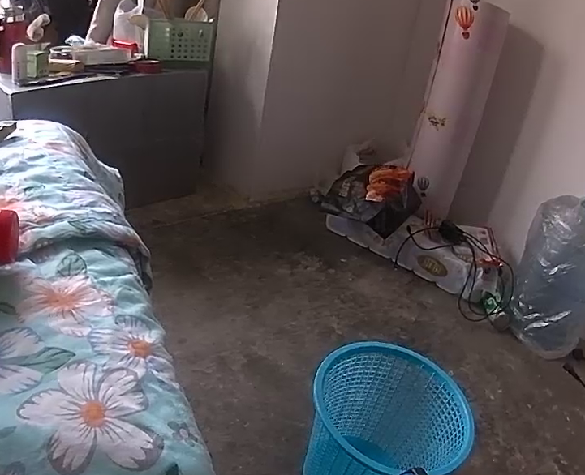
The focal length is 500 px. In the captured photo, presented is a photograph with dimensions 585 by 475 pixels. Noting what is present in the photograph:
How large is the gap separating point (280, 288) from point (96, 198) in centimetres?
82.1

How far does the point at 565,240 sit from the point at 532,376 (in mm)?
357

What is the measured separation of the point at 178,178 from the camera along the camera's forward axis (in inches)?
58.65

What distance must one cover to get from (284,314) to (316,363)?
159 mm

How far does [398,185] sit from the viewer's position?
1400 mm

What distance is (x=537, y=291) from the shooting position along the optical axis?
4.120 feet

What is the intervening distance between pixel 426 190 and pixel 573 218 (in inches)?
18.75

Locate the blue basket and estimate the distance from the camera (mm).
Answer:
(389, 431), 824 mm

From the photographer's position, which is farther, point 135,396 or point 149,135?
point 149,135

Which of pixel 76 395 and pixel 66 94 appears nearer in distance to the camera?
pixel 76 395

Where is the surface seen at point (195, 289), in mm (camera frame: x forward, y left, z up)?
(1153, 228, -122)

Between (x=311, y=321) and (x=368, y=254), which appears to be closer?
(x=311, y=321)

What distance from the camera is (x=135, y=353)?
0.286 m

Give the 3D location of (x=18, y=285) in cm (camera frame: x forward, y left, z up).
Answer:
(31.1, 19.0, -2.8)

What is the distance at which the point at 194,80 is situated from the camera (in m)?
1.359

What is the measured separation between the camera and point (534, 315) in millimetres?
1262

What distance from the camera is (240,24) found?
4.617 feet

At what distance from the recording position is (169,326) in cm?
102.3
